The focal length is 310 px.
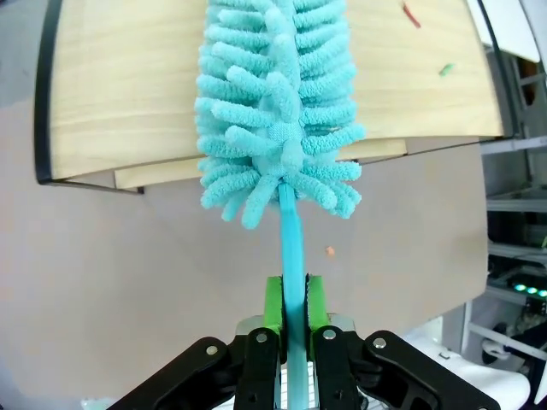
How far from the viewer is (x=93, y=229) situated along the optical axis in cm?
47.2

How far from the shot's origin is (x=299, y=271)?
0.429ft

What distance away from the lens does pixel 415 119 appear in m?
0.218

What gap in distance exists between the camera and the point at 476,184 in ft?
2.204

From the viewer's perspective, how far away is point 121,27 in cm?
16.3

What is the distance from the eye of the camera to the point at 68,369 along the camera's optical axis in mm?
460

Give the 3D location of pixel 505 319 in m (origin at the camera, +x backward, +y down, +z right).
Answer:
(-1.908, 0.891, 1.887)

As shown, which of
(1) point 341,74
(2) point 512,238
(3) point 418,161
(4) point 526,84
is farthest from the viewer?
(4) point 526,84

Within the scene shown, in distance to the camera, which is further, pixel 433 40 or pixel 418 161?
pixel 418 161

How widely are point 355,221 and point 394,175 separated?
5.21 inches

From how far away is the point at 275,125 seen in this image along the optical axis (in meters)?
0.125

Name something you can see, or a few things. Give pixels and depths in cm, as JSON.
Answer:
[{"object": "top board", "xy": [129, 85], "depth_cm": 16.8}]

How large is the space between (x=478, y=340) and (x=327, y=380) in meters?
2.525

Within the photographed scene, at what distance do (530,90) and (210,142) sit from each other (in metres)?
3.362

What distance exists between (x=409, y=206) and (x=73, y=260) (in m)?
0.670

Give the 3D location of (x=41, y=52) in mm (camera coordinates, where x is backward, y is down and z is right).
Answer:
(-144, -104, -154)

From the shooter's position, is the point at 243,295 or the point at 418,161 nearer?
the point at 243,295

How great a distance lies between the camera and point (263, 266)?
0.547m
